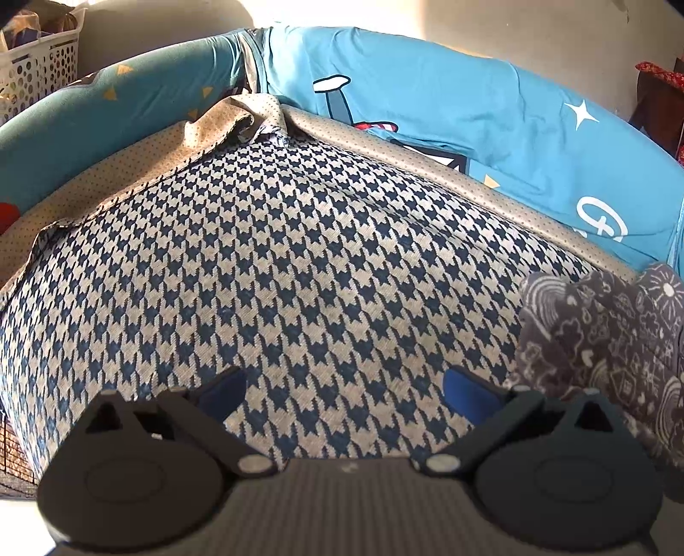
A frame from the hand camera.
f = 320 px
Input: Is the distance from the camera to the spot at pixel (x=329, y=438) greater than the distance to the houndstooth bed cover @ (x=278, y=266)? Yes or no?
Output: No.
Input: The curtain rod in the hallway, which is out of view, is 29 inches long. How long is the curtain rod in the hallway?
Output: The curtain rod in the hallway is 29 inches long.
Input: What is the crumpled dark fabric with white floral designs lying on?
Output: The patterned bed or sofa cover
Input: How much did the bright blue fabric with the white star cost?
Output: I can't tell its price from the photo.
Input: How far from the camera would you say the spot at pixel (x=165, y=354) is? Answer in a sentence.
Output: The range from the camera to the spot at pixel (x=165, y=354) is 19.7cm.
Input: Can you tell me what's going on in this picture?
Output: A two-jawed gripper is held in front of a bed or sofa with a patterned cover, bright blue fabric along its back, and a crumpled floral cloth on the right.
